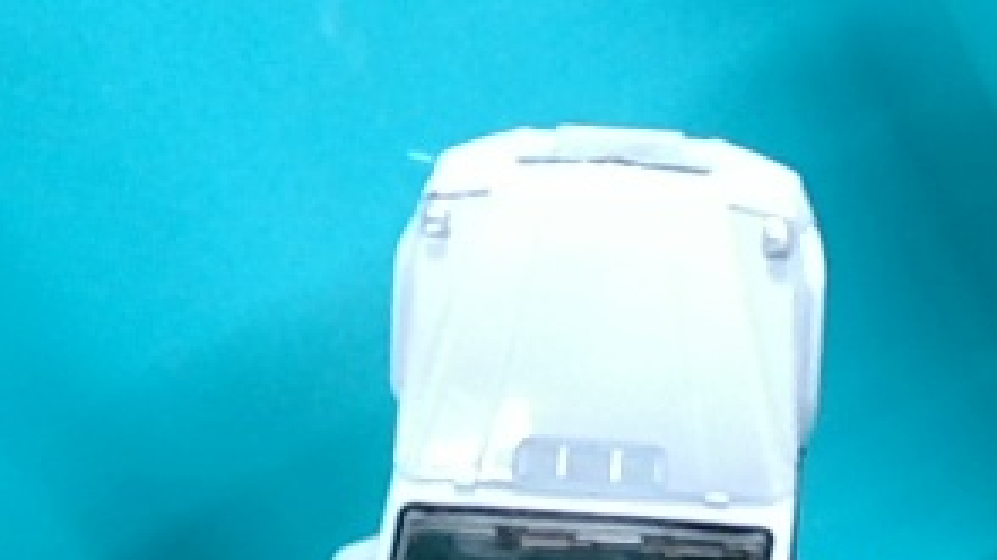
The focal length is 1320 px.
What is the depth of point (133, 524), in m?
0.286
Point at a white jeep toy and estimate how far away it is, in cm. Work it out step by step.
Position in the image: (598, 375)
Endpoints: (393, 372), (816, 400)
Size in pixels = √((816 − 393)² + (400 − 372)²) = 424 px
Physical size ≈ 5.0 cm
Distance = focal length × physical size / size in pixels = 1320 × 5.0 / 424 = 15.6 cm
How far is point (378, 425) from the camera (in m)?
0.291
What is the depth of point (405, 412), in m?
0.151
